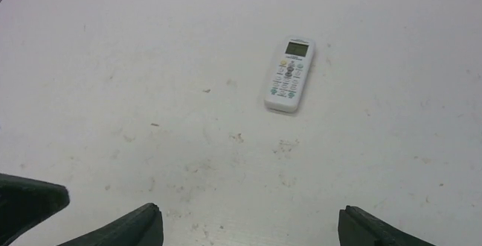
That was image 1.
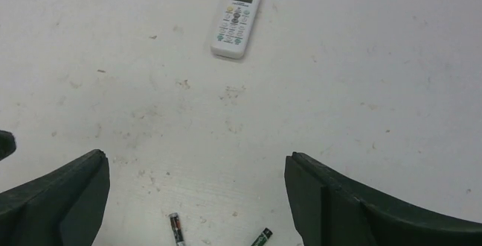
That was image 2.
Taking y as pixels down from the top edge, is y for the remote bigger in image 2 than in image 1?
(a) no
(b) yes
a
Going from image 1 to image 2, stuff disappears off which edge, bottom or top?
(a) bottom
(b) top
b
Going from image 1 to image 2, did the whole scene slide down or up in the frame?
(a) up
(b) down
a
